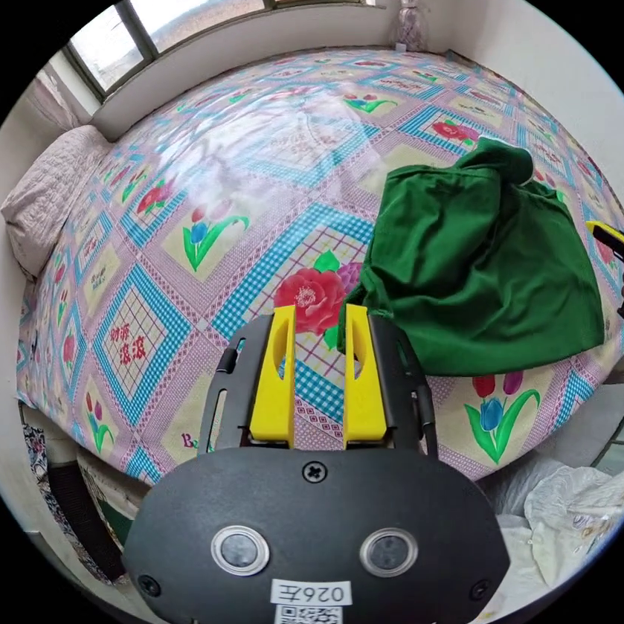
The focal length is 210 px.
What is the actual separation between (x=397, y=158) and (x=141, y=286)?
1.989 feet

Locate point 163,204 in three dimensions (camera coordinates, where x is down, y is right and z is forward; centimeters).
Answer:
(-28.7, -40.2, 43.6)

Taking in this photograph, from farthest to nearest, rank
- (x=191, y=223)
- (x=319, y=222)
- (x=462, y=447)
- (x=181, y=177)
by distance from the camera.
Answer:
1. (x=181, y=177)
2. (x=191, y=223)
3. (x=319, y=222)
4. (x=462, y=447)

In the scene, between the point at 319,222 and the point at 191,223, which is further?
the point at 191,223

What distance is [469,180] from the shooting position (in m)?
0.225

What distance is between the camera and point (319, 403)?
0.259 metres

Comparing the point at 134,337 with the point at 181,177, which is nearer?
the point at 134,337

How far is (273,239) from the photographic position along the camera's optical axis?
328 mm

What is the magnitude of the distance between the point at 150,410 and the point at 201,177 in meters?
0.546

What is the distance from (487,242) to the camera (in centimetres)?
23.8

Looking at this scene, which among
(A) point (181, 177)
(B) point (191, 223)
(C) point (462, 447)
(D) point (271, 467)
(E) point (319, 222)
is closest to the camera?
(D) point (271, 467)

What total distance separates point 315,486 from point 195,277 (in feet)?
1.248

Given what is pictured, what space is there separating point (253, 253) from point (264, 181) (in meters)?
0.177

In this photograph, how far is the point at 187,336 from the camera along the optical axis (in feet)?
1.036

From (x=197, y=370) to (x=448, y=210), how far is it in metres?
0.458

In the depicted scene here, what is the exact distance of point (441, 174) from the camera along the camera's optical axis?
24.5 cm

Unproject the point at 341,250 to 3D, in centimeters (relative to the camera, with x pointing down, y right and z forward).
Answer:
(-9.2, 4.3, 30.0)

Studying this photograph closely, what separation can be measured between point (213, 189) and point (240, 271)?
0.259 metres

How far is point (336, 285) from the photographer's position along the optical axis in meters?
0.289

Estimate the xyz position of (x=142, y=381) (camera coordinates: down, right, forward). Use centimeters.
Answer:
(13.3, -33.1, 31.6)

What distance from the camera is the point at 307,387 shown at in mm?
265

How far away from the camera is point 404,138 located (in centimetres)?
35.3

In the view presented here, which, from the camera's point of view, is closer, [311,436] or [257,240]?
[311,436]
